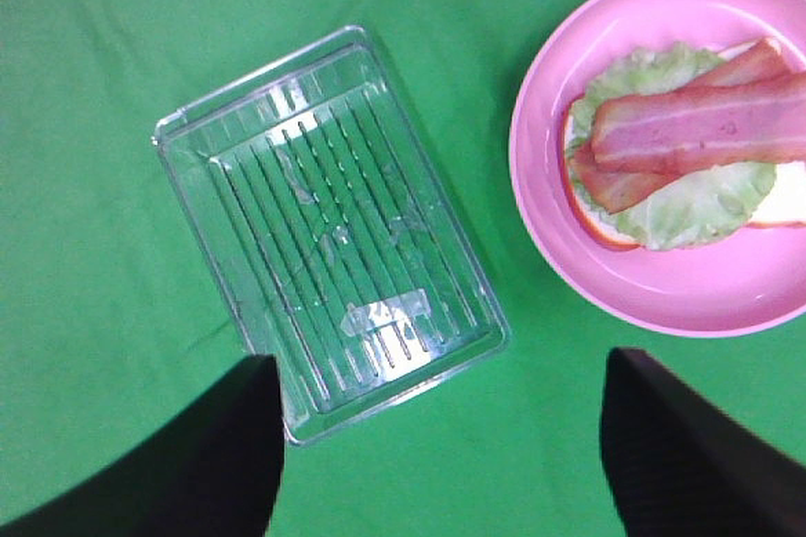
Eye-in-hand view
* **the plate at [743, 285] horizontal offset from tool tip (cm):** right 18.1
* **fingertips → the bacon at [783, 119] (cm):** 33.2
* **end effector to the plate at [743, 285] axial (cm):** 25.6
